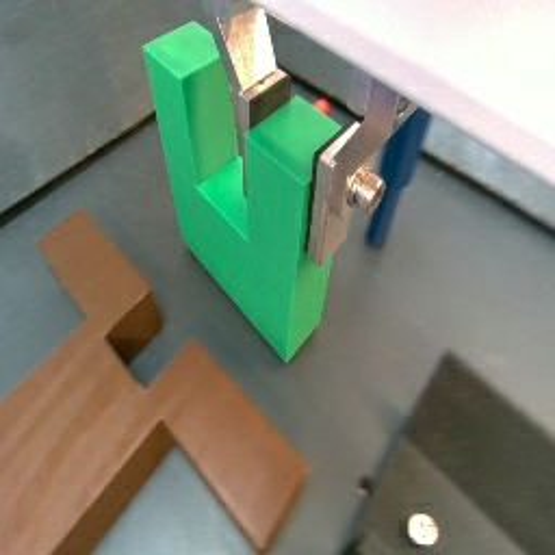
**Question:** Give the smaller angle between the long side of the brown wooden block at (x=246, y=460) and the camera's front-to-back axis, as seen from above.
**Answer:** approximately 53°

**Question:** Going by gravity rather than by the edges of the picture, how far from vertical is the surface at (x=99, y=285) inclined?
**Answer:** approximately 89°

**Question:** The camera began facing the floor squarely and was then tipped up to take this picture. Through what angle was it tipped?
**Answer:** approximately 38°

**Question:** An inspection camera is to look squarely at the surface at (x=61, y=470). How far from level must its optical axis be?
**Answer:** approximately 90°

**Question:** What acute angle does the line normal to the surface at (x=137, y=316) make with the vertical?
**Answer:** approximately 89°

